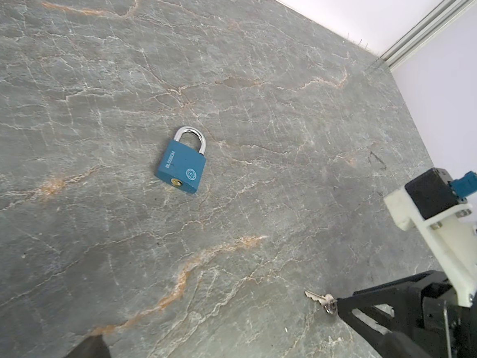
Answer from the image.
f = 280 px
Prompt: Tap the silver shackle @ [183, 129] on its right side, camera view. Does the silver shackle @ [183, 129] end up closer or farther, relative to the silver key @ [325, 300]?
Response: Farther.

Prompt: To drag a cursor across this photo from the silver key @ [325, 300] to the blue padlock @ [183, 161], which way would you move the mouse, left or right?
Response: Left.

